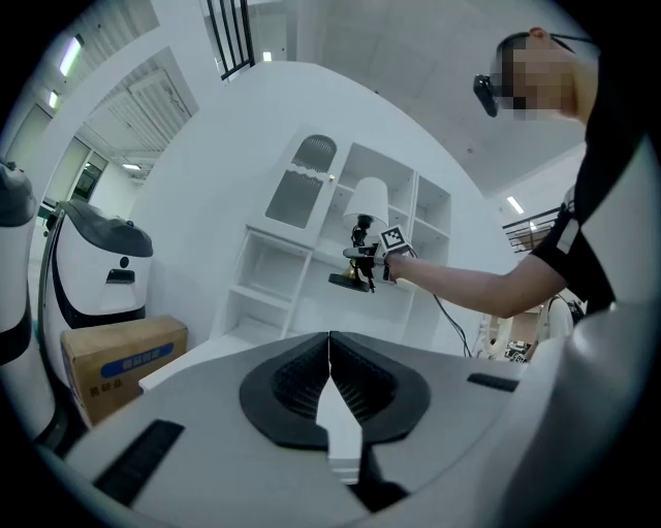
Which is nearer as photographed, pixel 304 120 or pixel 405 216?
pixel 405 216

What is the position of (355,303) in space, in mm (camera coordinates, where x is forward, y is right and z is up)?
(880, 148, -251)

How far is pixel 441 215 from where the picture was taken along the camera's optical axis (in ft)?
2.857

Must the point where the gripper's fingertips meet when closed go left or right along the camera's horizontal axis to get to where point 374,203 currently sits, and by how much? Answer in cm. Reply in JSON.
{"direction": "right", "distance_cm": 12.5}

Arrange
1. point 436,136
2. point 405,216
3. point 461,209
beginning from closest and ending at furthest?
point 405,216 → point 461,209 → point 436,136

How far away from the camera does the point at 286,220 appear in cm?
60.8

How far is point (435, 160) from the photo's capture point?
126.9 centimetres

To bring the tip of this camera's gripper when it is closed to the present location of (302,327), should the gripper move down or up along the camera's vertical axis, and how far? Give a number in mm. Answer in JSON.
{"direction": "down", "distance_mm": 319}

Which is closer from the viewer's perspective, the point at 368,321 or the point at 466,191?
the point at 368,321

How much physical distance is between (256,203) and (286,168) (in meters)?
0.218

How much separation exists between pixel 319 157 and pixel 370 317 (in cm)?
91.6

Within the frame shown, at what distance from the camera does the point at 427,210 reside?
1.026 meters

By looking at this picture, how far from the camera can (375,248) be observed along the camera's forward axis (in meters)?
0.425

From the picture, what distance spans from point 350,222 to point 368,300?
0.562 m

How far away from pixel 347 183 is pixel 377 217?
634 millimetres

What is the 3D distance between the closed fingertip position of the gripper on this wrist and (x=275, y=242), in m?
0.598

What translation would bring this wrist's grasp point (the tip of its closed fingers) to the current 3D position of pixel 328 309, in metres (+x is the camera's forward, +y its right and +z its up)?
(0.743, -0.016, -0.225)

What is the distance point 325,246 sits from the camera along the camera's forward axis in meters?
0.880

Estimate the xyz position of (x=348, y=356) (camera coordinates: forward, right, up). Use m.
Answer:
(0.085, 0.011, -0.058)

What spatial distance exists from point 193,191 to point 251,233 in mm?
710

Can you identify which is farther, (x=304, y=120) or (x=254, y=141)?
(x=304, y=120)

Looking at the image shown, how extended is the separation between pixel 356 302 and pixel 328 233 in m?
0.436

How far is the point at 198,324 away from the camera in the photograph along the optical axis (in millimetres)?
698

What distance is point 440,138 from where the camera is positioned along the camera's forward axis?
140.4 cm

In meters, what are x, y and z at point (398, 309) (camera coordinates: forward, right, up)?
(0.918, 0.430, -0.314)

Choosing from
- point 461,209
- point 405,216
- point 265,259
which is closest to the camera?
point 405,216

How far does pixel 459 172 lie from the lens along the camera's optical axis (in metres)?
1.338
